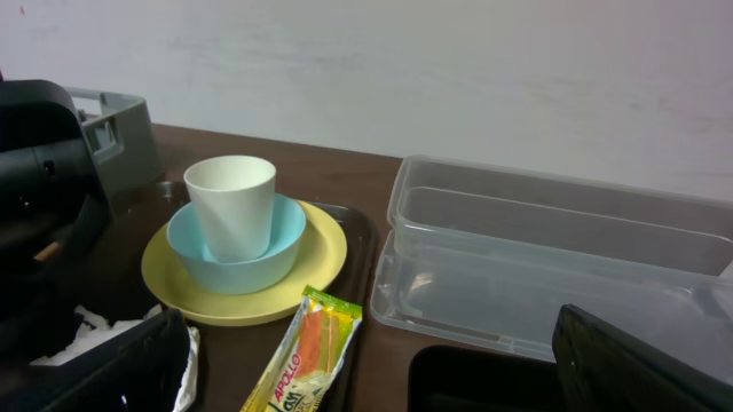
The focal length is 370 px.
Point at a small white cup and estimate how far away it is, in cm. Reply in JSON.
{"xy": [245, 195], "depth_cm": 29.7}
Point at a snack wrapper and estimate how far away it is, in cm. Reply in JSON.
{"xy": [304, 366], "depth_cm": 25.1}
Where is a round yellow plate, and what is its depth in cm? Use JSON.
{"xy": [210, 308], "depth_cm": 30.2}
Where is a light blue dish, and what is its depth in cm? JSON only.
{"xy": [237, 278], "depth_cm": 29.7}
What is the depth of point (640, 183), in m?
0.555
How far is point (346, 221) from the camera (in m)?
0.433
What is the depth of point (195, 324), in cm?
29.2
